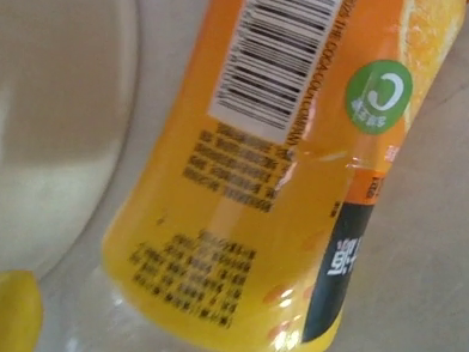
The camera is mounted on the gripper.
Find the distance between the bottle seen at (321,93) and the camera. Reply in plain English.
About 90 millimetres.
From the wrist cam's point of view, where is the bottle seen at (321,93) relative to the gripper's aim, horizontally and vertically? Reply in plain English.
I'd say 12 millimetres right and 37 millimetres up.
